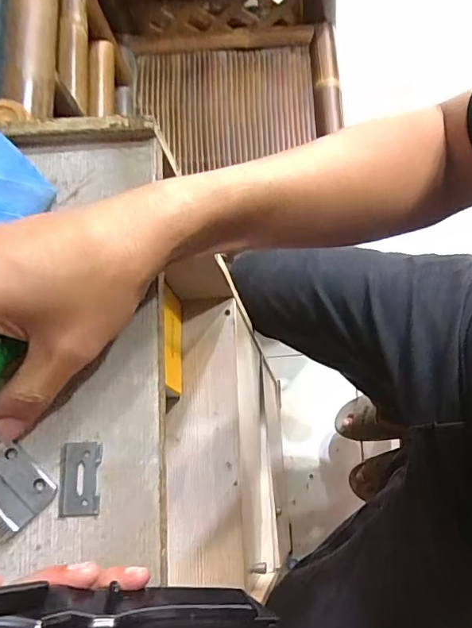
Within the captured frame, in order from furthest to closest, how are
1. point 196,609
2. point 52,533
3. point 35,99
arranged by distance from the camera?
point 35,99, point 52,533, point 196,609

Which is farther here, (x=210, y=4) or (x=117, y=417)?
(x=210, y=4)

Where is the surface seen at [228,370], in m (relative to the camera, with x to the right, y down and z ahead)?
(-0.002, 0.076, 0.581)

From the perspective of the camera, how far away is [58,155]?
352mm

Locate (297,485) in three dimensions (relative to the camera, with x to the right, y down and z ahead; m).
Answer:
(0.155, 0.422, 1.077)

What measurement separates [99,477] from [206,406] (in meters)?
0.28

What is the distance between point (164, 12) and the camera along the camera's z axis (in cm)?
109.7

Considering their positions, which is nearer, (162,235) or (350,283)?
(162,235)

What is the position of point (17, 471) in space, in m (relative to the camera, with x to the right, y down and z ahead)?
(-0.118, 0.094, 0.285)

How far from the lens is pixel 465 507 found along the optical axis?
47.8 centimetres

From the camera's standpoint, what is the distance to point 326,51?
3.468 feet

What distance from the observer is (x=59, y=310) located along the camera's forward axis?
252mm

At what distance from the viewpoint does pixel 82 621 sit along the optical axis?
0.21 meters

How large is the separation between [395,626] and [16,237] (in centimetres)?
57.6

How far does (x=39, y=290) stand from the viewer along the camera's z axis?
245mm

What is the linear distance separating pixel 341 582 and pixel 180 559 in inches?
8.65

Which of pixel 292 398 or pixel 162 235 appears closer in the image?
pixel 162 235

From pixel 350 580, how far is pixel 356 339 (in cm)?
31.9

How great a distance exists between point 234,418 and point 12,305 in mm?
355

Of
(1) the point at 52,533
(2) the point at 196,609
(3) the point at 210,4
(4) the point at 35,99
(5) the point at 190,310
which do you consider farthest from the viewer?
(3) the point at 210,4

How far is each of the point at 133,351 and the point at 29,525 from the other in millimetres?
113

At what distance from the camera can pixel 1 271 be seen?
24.2 cm

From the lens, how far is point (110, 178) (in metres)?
0.34
